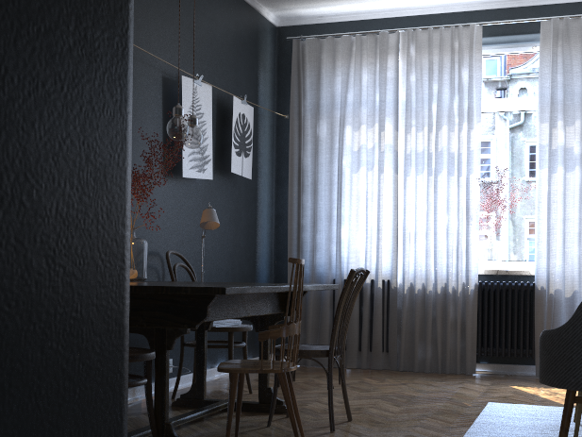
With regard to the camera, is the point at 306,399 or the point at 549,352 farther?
the point at 306,399

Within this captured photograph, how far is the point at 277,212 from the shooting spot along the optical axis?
24.1 ft

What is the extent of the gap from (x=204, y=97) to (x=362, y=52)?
5.90 feet

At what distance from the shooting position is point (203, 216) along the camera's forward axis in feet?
15.8

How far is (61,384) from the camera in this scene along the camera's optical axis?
130 centimetres

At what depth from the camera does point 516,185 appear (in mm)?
6908

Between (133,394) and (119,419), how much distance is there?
3.65 m

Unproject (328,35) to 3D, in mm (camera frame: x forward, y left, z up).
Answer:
(7108, -317, 1525)

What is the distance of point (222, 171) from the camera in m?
6.33

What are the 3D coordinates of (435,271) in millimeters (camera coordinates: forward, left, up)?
(6649, -1154, -423)

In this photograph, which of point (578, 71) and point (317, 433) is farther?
point (578, 71)

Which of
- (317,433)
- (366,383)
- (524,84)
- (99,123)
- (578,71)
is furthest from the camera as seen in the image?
(524,84)

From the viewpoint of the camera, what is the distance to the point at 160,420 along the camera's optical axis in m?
3.51

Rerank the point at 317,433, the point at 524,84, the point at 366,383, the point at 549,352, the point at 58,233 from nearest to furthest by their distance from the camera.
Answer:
the point at 58,233 → the point at 549,352 → the point at 317,433 → the point at 366,383 → the point at 524,84

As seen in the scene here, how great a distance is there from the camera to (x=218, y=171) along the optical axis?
20.5ft

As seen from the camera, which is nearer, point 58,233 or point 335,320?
point 58,233

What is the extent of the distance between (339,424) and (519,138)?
140 inches

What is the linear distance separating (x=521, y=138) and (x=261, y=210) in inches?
88.0

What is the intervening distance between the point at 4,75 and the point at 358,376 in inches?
214

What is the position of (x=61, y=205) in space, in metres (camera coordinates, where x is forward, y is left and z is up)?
(1.31, 0.36, 0.02)

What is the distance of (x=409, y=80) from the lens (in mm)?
6832

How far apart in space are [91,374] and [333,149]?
5.80 meters

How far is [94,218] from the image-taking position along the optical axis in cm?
140
